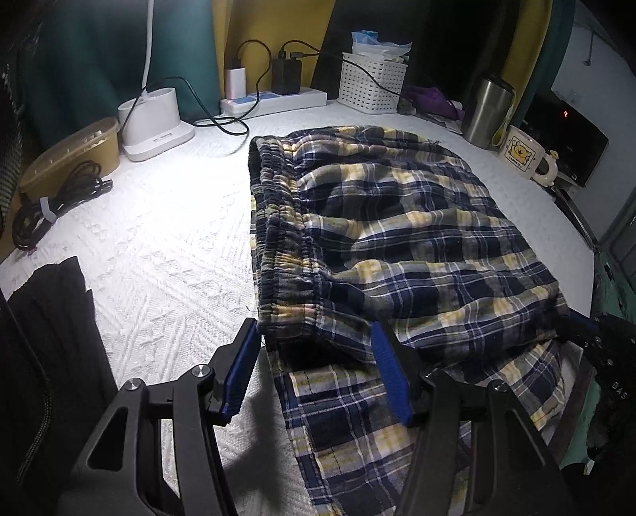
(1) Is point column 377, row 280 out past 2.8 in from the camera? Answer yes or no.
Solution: Yes.
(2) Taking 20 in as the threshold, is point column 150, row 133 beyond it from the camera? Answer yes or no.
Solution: No.
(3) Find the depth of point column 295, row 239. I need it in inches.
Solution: 4.7 in or so.
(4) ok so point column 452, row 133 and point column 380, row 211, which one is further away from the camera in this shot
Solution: Point column 452, row 133, by depth.
